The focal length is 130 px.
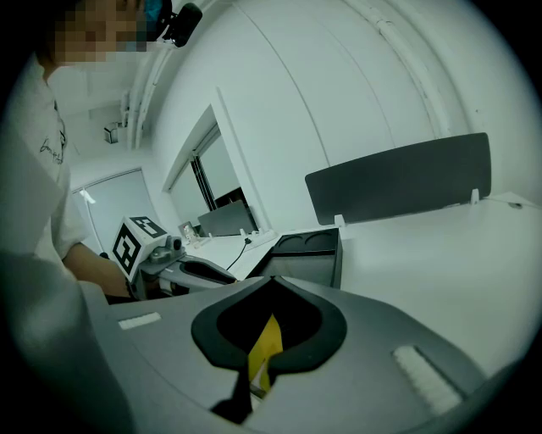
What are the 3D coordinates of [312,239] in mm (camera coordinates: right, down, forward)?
(120, 77, 370)

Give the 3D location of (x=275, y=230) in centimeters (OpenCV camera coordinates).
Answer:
(2.4, 11.1, 85.2)

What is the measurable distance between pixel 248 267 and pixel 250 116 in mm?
808

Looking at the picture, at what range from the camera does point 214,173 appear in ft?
4.096

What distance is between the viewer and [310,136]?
21.26 inches

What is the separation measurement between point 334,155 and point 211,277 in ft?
2.057

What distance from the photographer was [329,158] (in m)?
0.538

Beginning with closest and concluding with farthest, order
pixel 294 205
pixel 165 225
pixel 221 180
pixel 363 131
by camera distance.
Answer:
1. pixel 363 131
2. pixel 294 205
3. pixel 221 180
4. pixel 165 225

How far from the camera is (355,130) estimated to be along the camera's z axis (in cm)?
43.4

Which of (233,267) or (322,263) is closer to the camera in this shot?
(322,263)

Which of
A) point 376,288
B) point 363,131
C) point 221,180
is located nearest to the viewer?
point 376,288

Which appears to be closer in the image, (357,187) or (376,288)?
(376,288)

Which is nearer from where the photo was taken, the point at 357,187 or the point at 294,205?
the point at 357,187

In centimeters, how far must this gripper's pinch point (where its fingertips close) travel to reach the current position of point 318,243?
27.0

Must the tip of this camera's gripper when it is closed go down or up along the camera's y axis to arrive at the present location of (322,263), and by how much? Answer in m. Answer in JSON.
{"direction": "down", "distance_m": 0.062}

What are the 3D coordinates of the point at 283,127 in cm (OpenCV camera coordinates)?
(5.7, -44.1, 58.5)

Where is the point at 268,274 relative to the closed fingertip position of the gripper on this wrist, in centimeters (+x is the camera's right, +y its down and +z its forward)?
(-0.1, 10.3, 20.5)

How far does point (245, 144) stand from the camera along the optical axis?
738 mm

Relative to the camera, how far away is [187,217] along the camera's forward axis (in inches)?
75.56

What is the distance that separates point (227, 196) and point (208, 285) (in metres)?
1.203

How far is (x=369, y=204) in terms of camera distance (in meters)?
0.420

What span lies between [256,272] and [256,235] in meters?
0.382

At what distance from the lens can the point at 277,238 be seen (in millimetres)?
657

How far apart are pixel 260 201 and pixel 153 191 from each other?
238.9 centimetres

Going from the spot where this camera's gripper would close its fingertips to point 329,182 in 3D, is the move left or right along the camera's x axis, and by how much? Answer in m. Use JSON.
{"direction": "right", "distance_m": 0.231}

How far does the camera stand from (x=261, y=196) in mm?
816

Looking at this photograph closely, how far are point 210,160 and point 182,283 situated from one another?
1381 mm
